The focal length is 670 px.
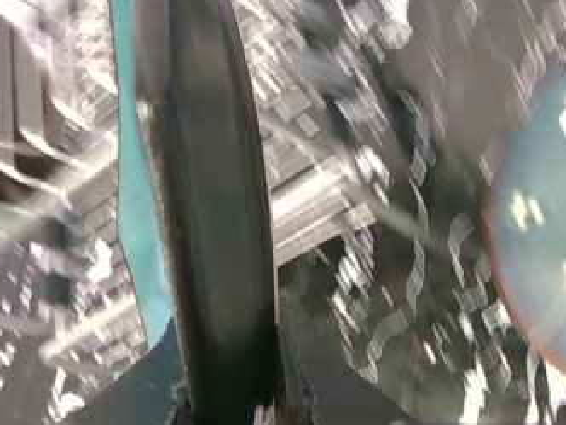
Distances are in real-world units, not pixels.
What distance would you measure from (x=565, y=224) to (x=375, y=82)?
198 mm

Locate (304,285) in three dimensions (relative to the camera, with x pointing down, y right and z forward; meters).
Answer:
(0.055, 0.015, 0.502)

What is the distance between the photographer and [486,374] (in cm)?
40.3

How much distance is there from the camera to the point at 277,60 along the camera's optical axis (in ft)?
1.432

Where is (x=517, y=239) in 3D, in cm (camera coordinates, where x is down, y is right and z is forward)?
(1.6, 13.3, 38.4)

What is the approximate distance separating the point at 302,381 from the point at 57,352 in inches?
18.51

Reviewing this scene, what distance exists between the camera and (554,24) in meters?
0.441

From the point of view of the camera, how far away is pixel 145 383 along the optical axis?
91mm

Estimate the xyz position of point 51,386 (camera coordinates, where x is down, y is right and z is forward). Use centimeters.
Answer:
(17.4, -23.1, 65.3)

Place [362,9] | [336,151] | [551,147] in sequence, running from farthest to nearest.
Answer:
[362,9]
[336,151]
[551,147]

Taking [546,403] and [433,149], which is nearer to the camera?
[546,403]

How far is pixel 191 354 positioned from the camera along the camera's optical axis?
0.091 m

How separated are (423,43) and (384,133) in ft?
0.239

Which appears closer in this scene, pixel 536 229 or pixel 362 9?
pixel 536 229

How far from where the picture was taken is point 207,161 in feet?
0.297

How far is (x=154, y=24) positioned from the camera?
80 mm

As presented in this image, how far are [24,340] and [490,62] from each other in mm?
541

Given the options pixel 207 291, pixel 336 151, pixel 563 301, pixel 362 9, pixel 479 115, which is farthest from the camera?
pixel 362 9

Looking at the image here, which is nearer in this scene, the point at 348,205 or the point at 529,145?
the point at 529,145

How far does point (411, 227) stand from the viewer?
1.516ft

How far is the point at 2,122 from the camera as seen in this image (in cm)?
36.9

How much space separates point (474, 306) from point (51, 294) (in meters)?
0.348

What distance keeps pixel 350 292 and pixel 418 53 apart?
7.22 inches
